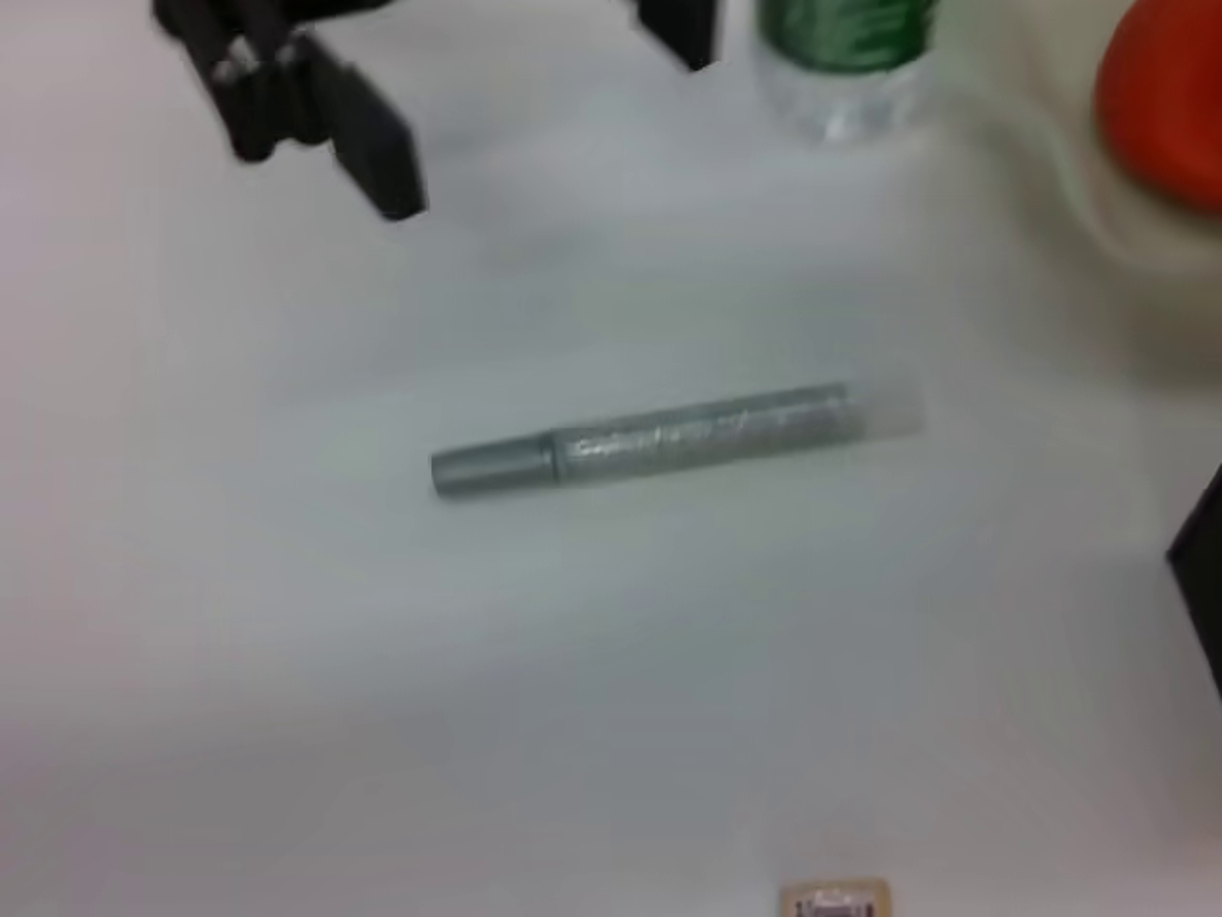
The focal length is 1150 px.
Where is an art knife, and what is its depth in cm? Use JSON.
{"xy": [650, 440], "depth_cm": 30.2}
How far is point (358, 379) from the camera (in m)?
0.34
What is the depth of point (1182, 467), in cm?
29.6
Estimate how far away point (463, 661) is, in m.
0.29
